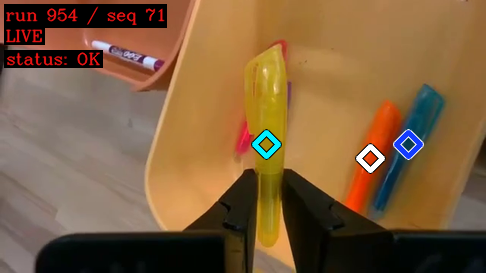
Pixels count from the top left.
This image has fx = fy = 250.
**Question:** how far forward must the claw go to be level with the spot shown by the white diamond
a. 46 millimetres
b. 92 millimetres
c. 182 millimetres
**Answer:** a. 46 millimetres

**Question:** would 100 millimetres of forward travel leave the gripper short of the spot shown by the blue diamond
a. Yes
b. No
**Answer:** b. No

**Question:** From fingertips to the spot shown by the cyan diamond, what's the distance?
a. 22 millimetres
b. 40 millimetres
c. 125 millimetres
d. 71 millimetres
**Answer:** a. 22 millimetres

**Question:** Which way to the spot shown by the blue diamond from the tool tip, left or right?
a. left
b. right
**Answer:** b. right

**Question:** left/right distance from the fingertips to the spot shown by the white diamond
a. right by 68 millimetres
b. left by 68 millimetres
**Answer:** a. right by 68 millimetres

